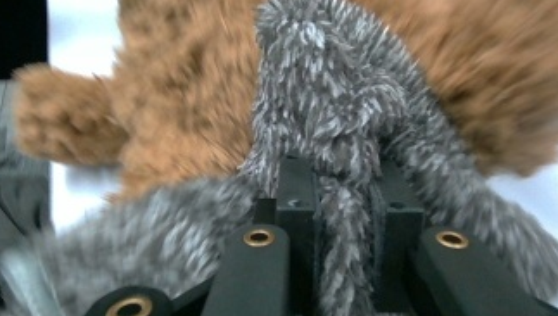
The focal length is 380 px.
Of point (515,290) and point (498,209), nearest the camera position is point (515,290).
Of point (443,265) and point (361,71), nearest the camera position is point (443,265).
A string stretched from point (520,35) to point (301,306) would measure 87 millimetres.
As far as I can tell, point (520,35) is 93 millimetres from the camera.
